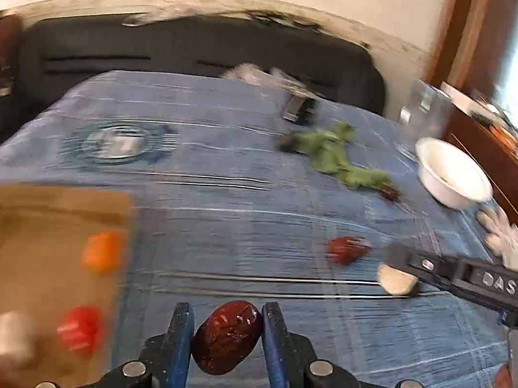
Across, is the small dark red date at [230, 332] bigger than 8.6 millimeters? Yes.
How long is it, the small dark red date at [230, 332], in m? 0.033 meters.
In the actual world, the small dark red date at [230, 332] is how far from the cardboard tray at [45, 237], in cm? 20.7 centimeters.
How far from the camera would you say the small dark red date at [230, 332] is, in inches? 4.3 inches.
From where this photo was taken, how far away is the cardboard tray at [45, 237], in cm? 23.3 centimeters.
